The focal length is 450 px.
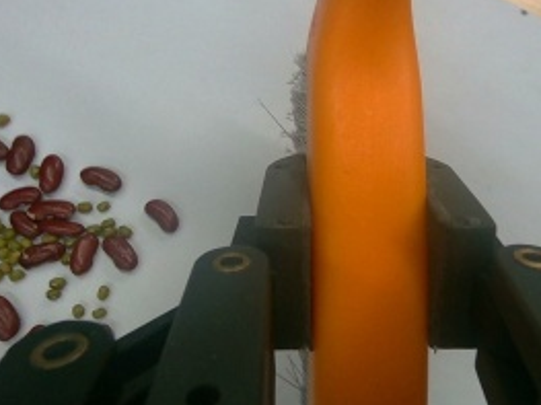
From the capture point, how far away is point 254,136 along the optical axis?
0.667ft

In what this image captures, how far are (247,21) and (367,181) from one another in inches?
7.12

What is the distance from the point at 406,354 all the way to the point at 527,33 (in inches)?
9.20

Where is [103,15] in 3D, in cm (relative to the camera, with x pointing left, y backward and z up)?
(7.8, -22.1, 8.9)

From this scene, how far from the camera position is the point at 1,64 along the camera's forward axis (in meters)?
0.209

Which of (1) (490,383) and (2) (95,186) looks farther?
(2) (95,186)

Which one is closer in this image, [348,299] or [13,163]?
[348,299]

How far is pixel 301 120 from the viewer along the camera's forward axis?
0.207 metres

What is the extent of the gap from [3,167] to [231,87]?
99 millimetres

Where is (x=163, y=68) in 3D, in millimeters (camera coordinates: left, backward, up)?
(49, -213, 62)

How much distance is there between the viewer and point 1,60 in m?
0.210

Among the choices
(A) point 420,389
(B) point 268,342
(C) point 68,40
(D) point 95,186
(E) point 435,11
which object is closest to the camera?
(B) point 268,342

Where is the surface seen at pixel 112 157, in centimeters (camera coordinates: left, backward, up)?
(6.6, -19.6, 1.9)

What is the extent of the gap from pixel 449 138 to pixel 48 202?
17.7 centimetres

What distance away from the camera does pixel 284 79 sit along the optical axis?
214 millimetres

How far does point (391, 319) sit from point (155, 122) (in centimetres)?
15.6

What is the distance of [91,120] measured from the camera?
20.2 centimetres

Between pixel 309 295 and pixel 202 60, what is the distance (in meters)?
0.166

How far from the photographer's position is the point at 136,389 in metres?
0.067

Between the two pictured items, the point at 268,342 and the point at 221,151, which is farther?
the point at 221,151

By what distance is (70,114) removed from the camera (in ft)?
0.664

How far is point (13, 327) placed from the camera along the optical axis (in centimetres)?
17.0

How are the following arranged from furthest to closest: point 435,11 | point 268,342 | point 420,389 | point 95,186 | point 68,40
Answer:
point 435,11
point 68,40
point 95,186
point 420,389
point 268,342
